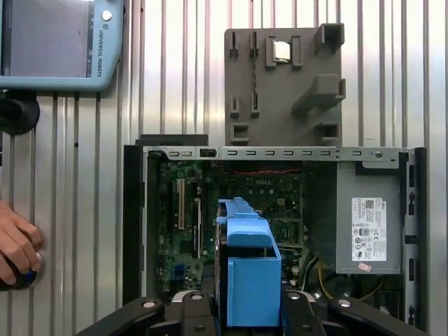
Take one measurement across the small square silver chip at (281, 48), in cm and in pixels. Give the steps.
Real size ≈ 3.7 cm
Edge pixels: (281, 41), (281, 62)
Size in the image = 62 - 41 = 21 px
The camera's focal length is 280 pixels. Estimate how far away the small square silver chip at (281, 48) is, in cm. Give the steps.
Depth = focal length × real size / size in the image = 280 × 3.7 / 21 = 49.3 cm
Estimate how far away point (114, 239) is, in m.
0.50
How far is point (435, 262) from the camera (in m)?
0.49
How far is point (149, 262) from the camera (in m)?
0.36
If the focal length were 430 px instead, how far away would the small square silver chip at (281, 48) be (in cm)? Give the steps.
Depth = focal length × real size / size in the image = 430 × 3.7 / 21 = 75.8 cm
